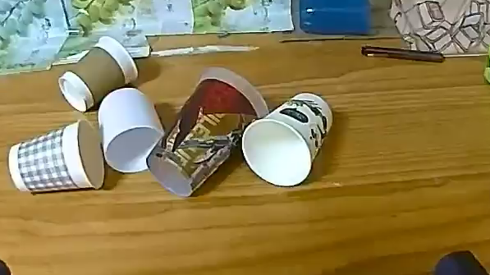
To help a person at the camera spot the dark printed cup near (205, 141), should I tell them it's right or left of the checked cup near (57, 158)?
right
If the plain white cup near (131, 129) started tipping sideways toward the checked cup near (57, 158), which side of the plain white cup near (131, 129), right or left as the camera sees it, would need a brace?
left
Listing them right to left as the camera sees them, which should I name first, the dark printed cup near (205, 141) or the brown-sleeved cup near (98, 71)?
the dark printed cup
